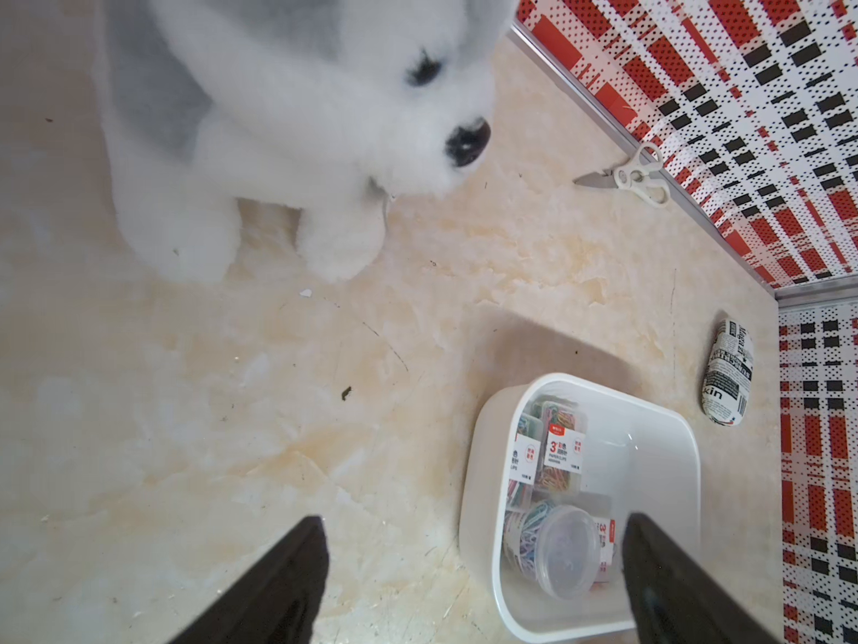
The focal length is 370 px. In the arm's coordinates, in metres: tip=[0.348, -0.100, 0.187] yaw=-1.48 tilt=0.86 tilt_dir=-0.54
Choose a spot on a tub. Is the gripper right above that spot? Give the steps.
Tub: pixel (565, 550)
Spot straight below the gripper: (316, 455)
Offset right in the picture: about 0.166 m
Offset up in the picture: about -0.067 m
Picture right, in the arm's axes = (cos(yaw), sin(yaw)) = (cos(-1.48), sin(-1.48)) = (0.091, -0.996)
Picture up, in the arm's axes = (-sin(yaw), cos(yaw)) = (0.996, 0.091)
Move = offset right * picture right + offset up * picture up = 0.166 * (0.091, -0.996) + (-0.067) * (0.996, 0.091) = (-0.052, -0.171) m
Goal = tip + move = (0.348, -0.100) + (-0.052, -0.171) = (0.296, -0.271) m
Distance to move = sqrt((-0.052)^2 + (-0.171)^2) = 0.179 m
Lined up (within 0.02 m)? 0.179 >= 0.02, so no
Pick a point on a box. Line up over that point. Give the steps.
Box: pixel (675, 455)
Spot straight below the gripper: (316, 455)
Offset right in the picture: about 0.331 m
Offset up in the picture: about -0.017 m
Picture right, in the arm's axes = (cos(yaw), sin(yaw)) = (cos(-1.48), sin(-1.48)) = (0.091, -0.996)
Picture up, in the arm's axes = (-sin(yaw), cos(yaw)) = (0.996, 0.091)
Move = offset right * picture right + offset up * picture up = 0.331 * (0.091, -0.996) + (-0.017) * (0.996, 0.091) = (0.013, -0.331) m
Goal = tip + move = (0.348, -0.100) + (0.013, -0.331) = (0.361, -0.431) m
Distance to move = sqrt(0.013^2 + (-0.331)^2) = 0.331 m
Lined up before moving (within 0.02 m)? 0.331 >= 0.02, so no
